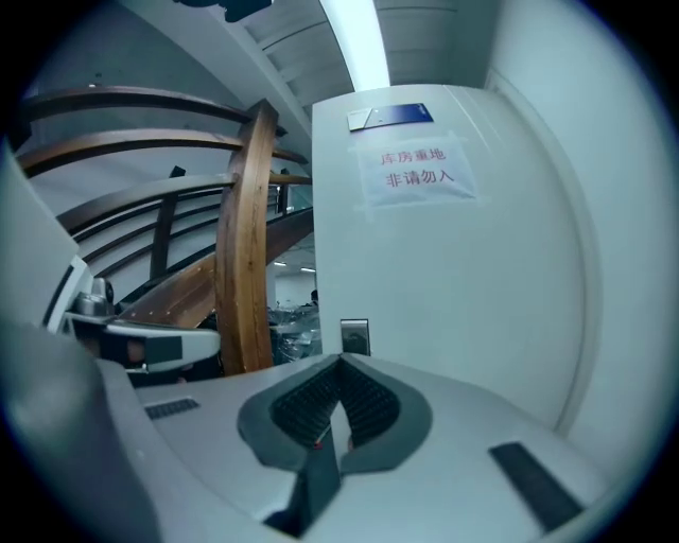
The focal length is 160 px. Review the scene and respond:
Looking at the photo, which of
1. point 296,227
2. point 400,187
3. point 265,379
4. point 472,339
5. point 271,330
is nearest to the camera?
point 265,379

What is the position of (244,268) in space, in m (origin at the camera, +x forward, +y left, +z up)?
(0.525, 0.344, 0.012)

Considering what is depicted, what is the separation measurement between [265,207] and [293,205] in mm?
3277

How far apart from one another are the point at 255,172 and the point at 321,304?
633 millimetres

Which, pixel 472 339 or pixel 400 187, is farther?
pixel 400 187

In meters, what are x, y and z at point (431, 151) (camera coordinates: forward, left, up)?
(0.352, -0.255, 0.341)

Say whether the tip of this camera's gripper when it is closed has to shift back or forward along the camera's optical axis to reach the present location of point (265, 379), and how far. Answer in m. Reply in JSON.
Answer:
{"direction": "back", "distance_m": 0.039}

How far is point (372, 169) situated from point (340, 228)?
0.20 meters

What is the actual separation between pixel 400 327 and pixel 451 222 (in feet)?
0.92

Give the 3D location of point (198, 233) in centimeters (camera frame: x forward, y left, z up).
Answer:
(144.6, 160.7, 43.6)

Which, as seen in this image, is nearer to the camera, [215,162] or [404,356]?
[404,356]

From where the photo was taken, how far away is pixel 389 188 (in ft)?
1.25

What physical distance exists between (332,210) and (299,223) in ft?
2.83

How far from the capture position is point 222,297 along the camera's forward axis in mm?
507

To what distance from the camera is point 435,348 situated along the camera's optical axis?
323 mm

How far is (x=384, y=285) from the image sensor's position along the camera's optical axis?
36.9 cm

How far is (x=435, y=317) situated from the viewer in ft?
1.08

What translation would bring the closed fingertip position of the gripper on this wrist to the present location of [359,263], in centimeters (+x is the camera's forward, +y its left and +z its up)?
(28.4, -5.3, 7.4)

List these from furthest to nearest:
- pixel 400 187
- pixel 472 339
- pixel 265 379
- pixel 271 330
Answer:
pixel 271 330
pixel 400 187
pixel 472 339
pixel 265 379

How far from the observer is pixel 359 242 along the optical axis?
394 mm

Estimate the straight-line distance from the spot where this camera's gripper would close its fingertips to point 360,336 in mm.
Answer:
289

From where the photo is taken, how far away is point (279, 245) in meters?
0.95

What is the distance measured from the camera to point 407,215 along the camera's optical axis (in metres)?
0.36

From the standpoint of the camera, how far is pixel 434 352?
322 mm

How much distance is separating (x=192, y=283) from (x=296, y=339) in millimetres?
716

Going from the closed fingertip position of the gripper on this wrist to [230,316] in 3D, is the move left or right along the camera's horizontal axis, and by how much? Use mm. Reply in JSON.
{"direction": "left", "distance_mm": 378}
